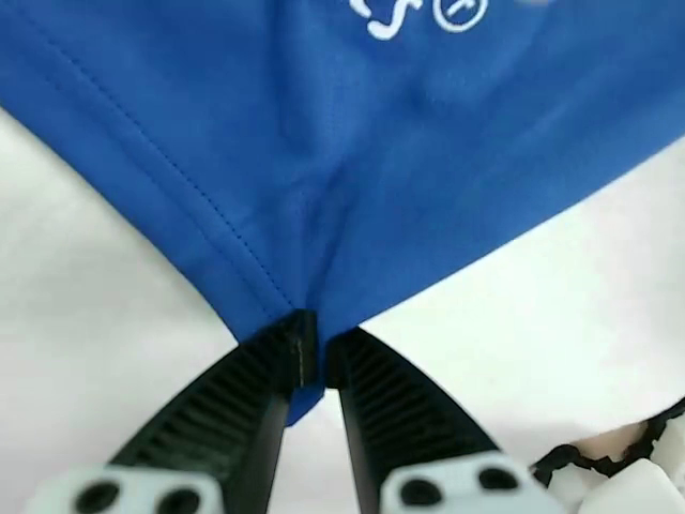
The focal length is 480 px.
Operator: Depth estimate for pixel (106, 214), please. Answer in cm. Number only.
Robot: 13.9
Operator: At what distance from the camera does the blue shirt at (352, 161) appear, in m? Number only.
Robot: 0.127
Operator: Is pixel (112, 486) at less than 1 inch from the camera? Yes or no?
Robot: No.
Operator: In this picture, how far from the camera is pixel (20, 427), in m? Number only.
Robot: 0.173
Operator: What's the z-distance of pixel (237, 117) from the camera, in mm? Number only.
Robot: 126
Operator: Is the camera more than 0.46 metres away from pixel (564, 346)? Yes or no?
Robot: No.
